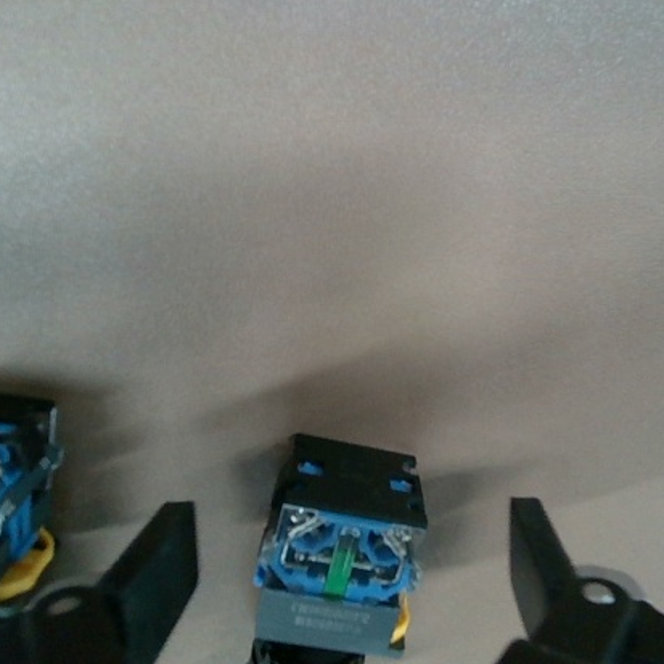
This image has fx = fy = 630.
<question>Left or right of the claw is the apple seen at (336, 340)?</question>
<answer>not visible</answer>
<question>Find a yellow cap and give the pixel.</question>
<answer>(24, 568)</answer>
